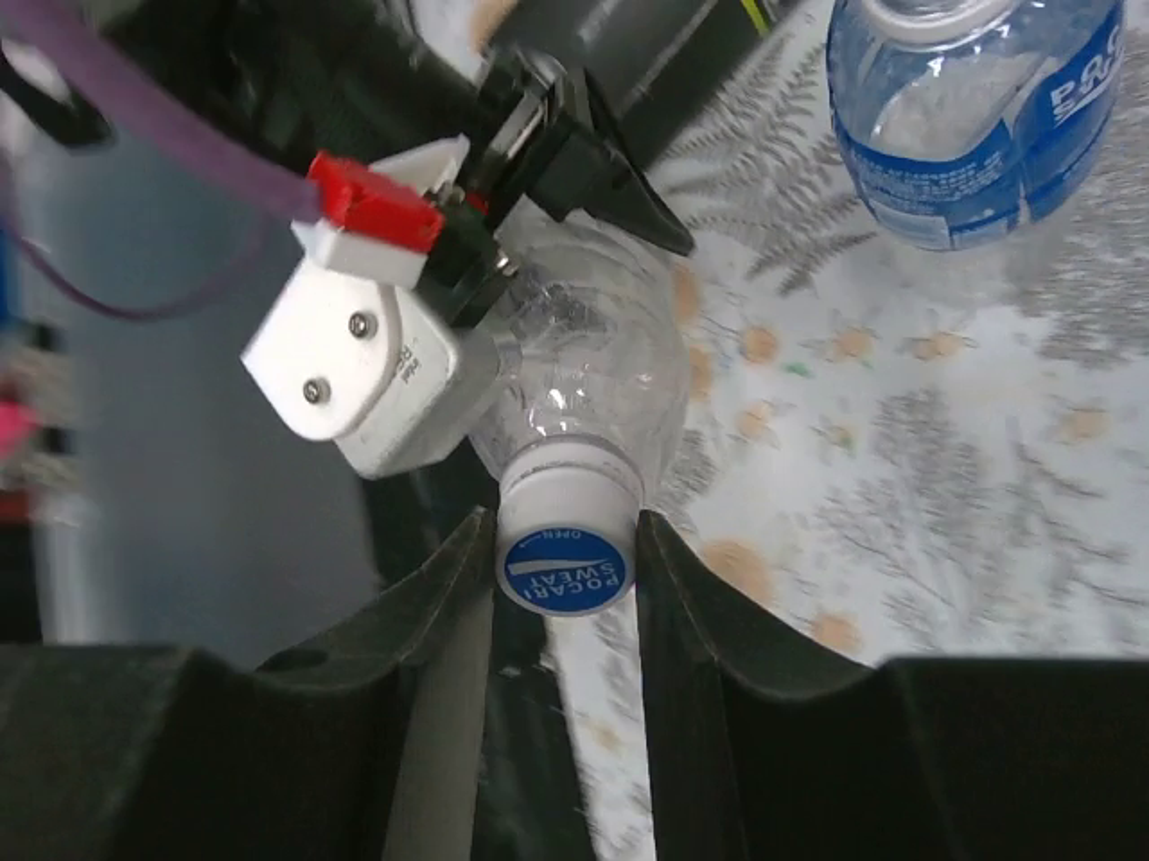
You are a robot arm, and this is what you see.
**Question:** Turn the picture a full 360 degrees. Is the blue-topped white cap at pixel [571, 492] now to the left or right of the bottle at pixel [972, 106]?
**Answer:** left

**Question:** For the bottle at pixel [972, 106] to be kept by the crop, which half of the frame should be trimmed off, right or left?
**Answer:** left

